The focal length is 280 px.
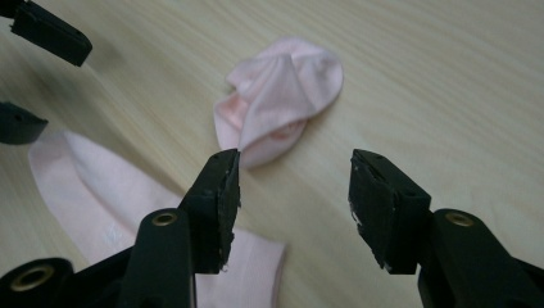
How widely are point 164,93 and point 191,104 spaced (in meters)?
0.025

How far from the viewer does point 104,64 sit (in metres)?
0.228

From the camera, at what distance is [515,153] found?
180mm

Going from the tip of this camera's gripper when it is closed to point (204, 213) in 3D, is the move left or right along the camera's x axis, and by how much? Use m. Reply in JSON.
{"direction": "left", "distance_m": 0.026}

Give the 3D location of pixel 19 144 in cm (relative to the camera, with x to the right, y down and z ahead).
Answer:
(-13.6, -0.5, 15.0)

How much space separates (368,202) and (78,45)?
21.5 cm

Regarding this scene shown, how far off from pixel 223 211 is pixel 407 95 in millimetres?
176

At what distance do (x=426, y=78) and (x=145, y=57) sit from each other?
22.0 cm

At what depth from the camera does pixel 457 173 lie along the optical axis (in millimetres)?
177

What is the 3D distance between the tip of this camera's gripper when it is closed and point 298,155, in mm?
76

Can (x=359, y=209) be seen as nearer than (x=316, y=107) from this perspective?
Yes

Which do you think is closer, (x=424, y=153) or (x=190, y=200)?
(x=190, y=200)

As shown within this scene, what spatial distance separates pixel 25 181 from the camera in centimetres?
19.4

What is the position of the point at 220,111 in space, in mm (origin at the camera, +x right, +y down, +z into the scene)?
(-34, -28, 185)

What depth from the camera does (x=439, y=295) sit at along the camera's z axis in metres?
0.061

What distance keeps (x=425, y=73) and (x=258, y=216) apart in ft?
0.525

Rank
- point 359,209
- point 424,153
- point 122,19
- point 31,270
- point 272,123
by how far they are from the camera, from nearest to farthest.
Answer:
point 31,270
point 359,209
point 272,123
point 424,153
point 122,19

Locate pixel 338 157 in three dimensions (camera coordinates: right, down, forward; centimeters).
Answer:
(4.4, 0.2, 18.6)

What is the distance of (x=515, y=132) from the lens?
18.5 cm

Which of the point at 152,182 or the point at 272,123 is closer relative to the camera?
the point at 272,123

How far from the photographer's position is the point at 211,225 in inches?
2.78

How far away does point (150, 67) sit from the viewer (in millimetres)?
223

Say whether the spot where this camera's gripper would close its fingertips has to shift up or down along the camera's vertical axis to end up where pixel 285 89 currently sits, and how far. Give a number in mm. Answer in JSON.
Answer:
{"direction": "up", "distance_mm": 44}

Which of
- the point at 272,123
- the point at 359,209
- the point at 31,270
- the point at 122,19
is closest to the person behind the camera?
the point at 31,270

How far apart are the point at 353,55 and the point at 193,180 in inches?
5.97

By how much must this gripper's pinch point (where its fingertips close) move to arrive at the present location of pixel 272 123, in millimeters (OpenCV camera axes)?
(-8, -24, 48)

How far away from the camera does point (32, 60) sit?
9.21 inches
